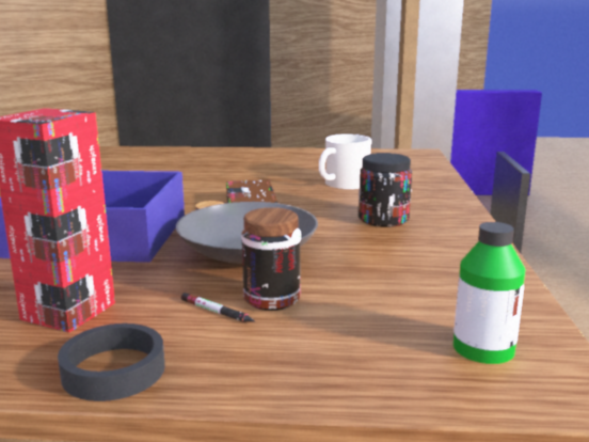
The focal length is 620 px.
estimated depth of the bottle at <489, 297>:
55.8 cm
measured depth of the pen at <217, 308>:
66.8 cm
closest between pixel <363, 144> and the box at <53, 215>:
The box at <53, 215>
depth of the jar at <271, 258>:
65.2 cm
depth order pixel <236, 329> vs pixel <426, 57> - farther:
Pixel <426, 57>
